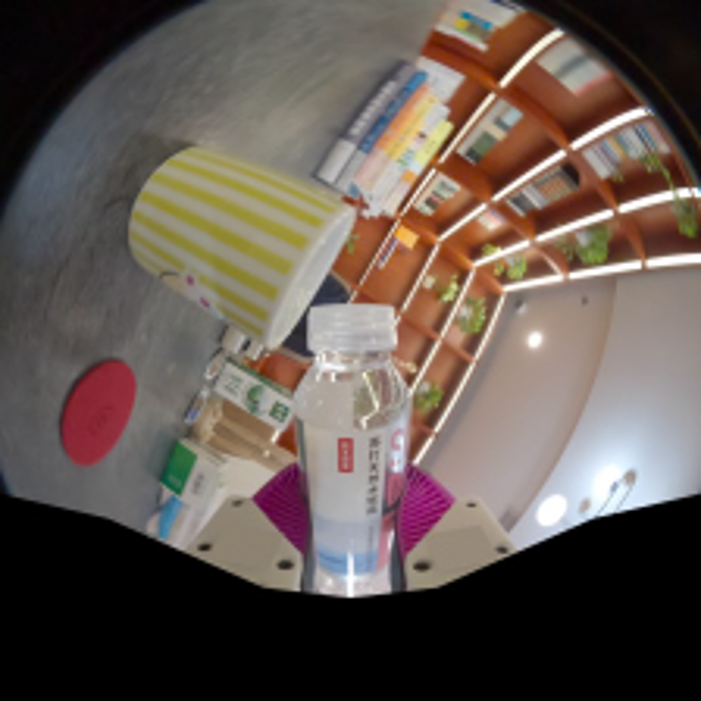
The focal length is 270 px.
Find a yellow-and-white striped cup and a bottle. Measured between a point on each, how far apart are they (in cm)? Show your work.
Yellow-and-white striped cup: pixel (242, 239), depth ≈ 8.6 cm
Bottle: pixel (355, 439), depth ≈ 9.3 cm
Offset in the image plane ≈ 8.1 cm
Depth offset = 9.3 − 8.6 = 0.7 cm
Straight-line distance = √(offset in the image plane² + depth offset²) = √(8.1² + 0.7²) = 8.1 cm
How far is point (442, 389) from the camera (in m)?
2.572
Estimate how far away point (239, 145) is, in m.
0.125
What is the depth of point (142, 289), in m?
0.125
